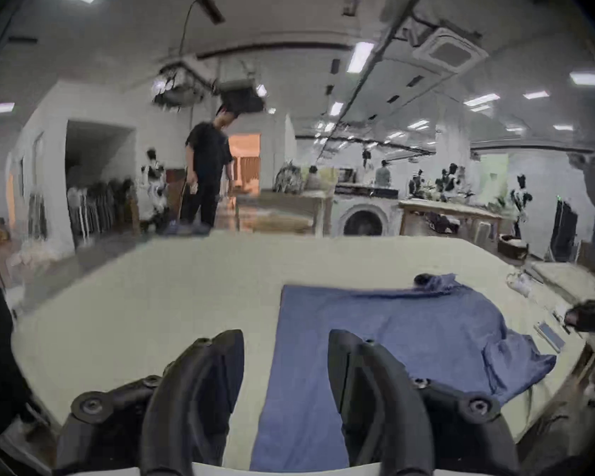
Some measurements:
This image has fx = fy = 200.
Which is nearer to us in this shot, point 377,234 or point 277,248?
point 277,248

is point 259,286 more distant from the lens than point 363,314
Yes.

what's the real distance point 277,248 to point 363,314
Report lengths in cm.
52.8

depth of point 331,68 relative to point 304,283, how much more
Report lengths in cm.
518.2

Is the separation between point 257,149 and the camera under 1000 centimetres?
Yes.

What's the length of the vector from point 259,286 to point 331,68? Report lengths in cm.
848.3

